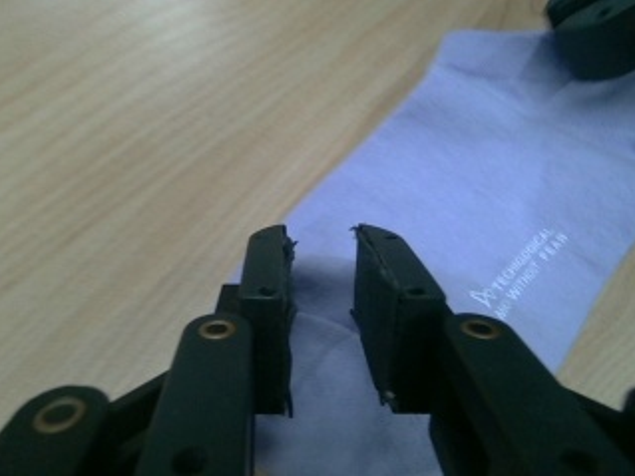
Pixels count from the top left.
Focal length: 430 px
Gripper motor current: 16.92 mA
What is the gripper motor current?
16.92 mA
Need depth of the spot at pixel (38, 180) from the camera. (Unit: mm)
136 mm.
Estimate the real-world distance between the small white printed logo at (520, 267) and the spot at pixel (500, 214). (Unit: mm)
19 mm.
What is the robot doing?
It seems to be reaching down to grasp or handle a cloth on a wooden surface.
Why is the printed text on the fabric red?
It isn't red; it's white.
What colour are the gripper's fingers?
The gripper's fingers are black.
